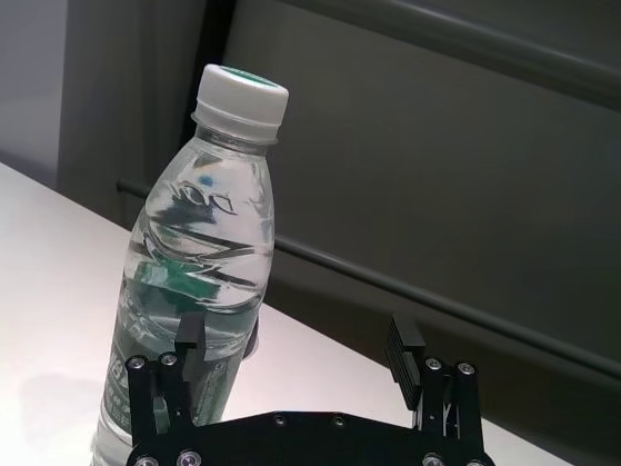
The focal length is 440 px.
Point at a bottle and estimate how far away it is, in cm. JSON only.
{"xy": [200, 250], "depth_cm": 16.6}
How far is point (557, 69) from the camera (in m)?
0.51
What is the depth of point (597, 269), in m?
0.74
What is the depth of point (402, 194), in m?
0.79
